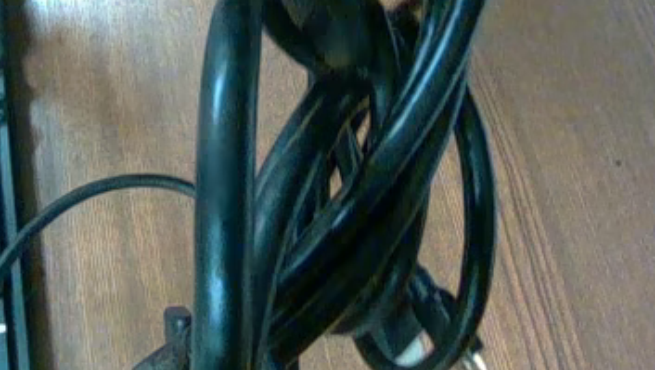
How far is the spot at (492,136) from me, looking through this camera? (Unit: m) The spot at (492,136) sits about 0.474 m away.
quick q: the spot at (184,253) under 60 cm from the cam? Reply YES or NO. YES
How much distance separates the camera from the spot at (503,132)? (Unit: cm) It's 47.5 cm away.
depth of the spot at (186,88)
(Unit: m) I'd estimate 0.449 m.
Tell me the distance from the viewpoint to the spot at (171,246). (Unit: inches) The spot at (171,246) sits about 16.3 in away.
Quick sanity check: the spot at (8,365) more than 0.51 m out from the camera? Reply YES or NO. NO
